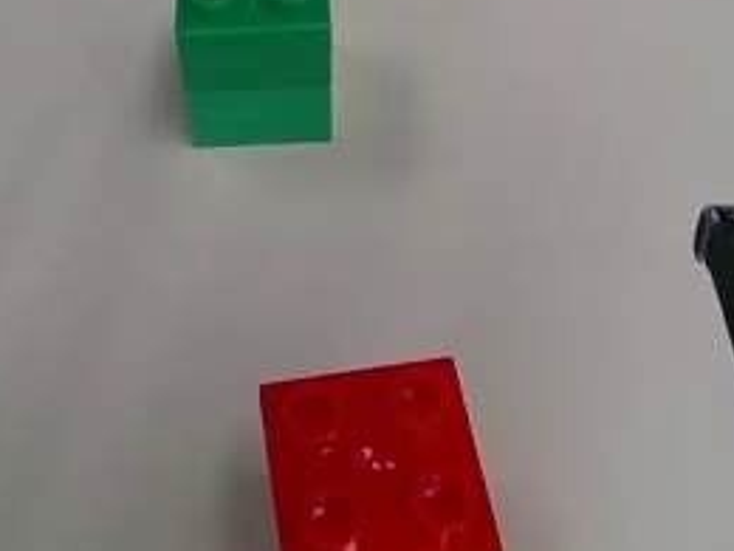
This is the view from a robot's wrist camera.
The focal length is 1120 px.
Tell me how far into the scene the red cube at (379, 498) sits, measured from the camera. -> roughly 6.4 in
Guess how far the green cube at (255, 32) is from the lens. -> roughly 8.2 in
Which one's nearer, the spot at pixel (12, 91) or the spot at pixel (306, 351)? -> the spot at pixel (306, 351)
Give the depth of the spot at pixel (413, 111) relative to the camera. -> roughly 9.6 in
